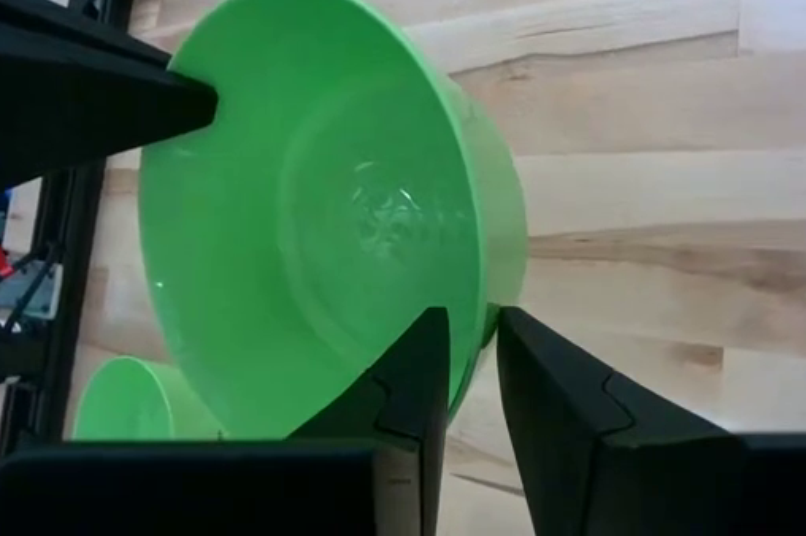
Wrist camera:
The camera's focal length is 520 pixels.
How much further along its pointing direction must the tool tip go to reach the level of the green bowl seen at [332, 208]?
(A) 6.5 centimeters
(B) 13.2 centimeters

A

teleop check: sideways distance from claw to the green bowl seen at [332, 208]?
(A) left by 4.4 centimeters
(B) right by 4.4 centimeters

A

